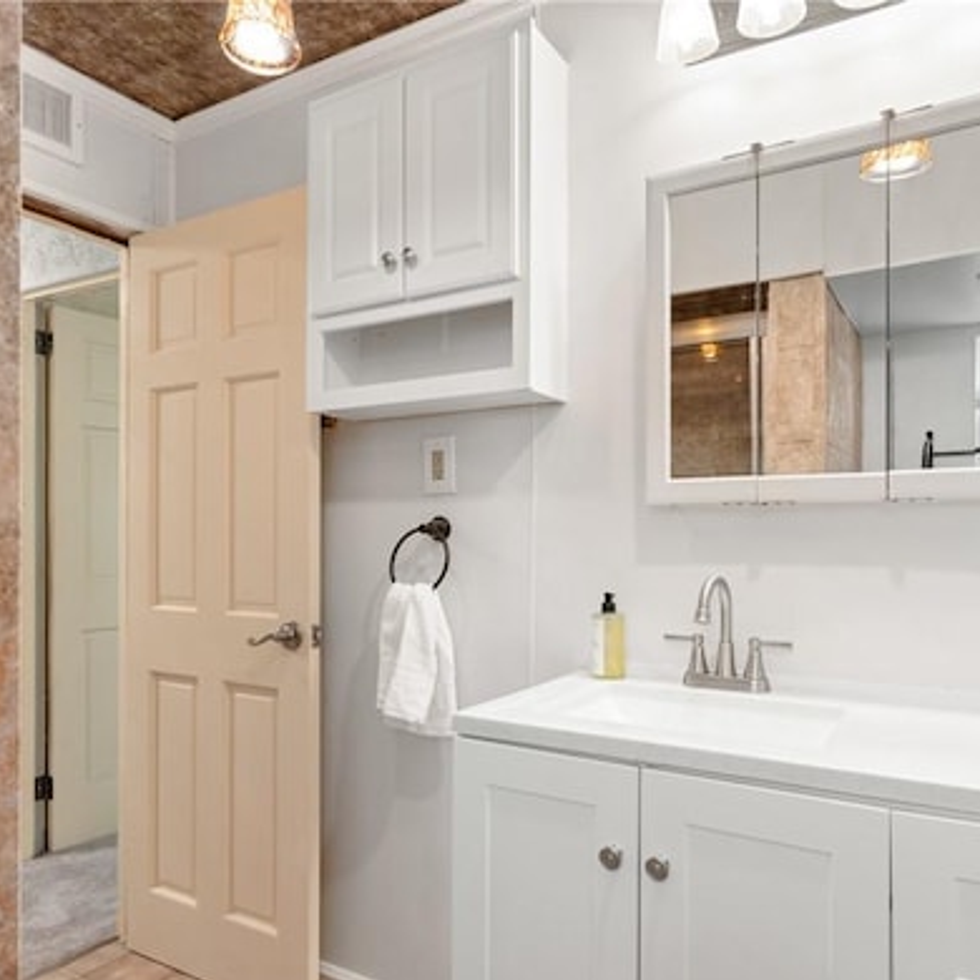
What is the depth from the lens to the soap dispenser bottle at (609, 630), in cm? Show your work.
Edge pixels: (611, 591), (608, 679)
Actual span across the view ~ 18.8 cm
Apparent span = sqrt((611 - 608)**2 + (679 - 591)**2) = 88 px
Focal length ~ 810 px
Depth = focal length * actual span / apparent span = 810 * 18.8 / 88 = 173.0 cm
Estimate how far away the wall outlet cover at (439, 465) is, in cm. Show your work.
Edge pixels: (439, 437), (440, 494)
Actual span across the view ~ 14.3 cm
Apparent span = sqrt((440 - 439)**2 + (494 - 437)**2) = 57 px
Depth = focal length * actual span / apparent span = 810 * 14.3 / 57 = 203.2 cm
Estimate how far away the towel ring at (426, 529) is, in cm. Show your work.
Edge pixels: (433, 516), (433, 589)
Actual span across the view ~ 18.3 cm
Apparent span = 589 - 516 = 73 px
Depth = focal length * actual span / apparent span = 810 * 18.3 / 73 = 203.1 cm
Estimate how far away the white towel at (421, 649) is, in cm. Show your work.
Edge pixels: (417, 583), (417, 733)
Actual span across the view ~ 35.5 cm
Apparent span = 733 - 583 = 150 px
Depth = focal length * actual span / apparent span = 810 * 35.5 / 150 = 191.7 cm
